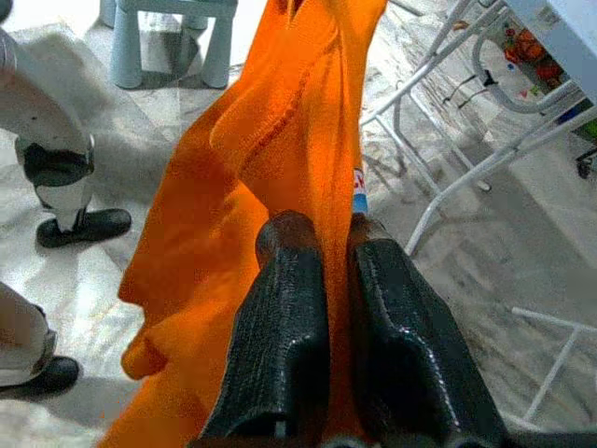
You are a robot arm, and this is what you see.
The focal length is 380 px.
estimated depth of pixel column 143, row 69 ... 1.072m
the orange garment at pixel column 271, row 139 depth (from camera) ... 0.104m
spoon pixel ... no spoon in this image
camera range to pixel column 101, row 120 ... 0.970m
